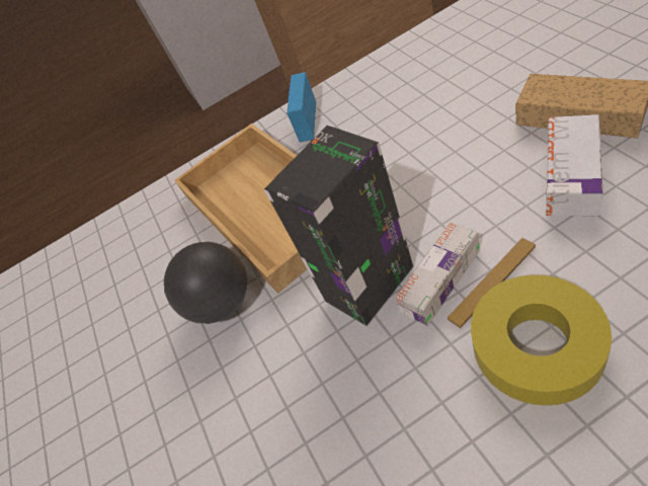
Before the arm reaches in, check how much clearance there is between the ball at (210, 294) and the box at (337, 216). About 5.1 centimetres.
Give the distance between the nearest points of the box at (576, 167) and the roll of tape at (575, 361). About 6.0 centimetres.
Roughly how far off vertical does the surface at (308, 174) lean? About 90°.
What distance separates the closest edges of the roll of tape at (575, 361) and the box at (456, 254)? About 2.5 centimetres.
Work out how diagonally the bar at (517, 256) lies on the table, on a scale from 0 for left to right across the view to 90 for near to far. About 42°.
